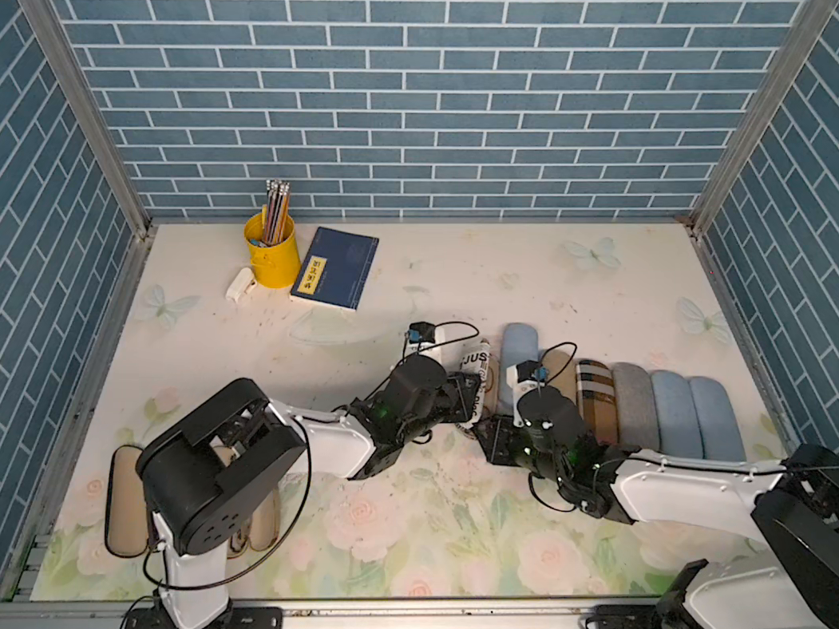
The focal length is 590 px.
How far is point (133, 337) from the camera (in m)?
1.06
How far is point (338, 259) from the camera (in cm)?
115.2
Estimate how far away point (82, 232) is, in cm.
104.7
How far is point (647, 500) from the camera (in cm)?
60.3
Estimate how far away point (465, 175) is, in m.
1.17
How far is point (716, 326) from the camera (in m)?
1.08
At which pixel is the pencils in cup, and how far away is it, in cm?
(278, 194), 104.2 cm
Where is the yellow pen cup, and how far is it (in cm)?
(273, 266), 106.3 cm
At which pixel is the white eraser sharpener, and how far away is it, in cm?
(244, 282), 108.5 cm
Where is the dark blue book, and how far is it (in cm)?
(335, 268), 113.5 cm
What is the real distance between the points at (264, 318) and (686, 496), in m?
0.75
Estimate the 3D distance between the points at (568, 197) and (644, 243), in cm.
18.3
